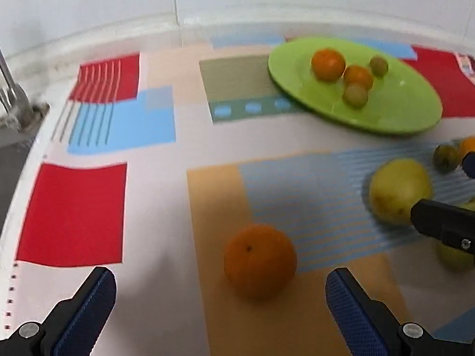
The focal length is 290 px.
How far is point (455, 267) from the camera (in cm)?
15.5
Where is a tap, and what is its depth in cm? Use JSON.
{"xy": [14, 99], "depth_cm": 28.8}
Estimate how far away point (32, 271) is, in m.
0.166
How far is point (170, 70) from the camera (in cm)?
34.1
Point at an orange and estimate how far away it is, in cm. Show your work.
Pixel: (259, 257)
Edges: (241, 230), (278, 292)
Apparent size = sqrt((278 - 241)^2 + (292 - 230)^2) = 72 px
True size: about 4.0 cm
Distance from the camera = focal length * true size / apparent size = 290 * 4.0 / 72 = 16.1 cm
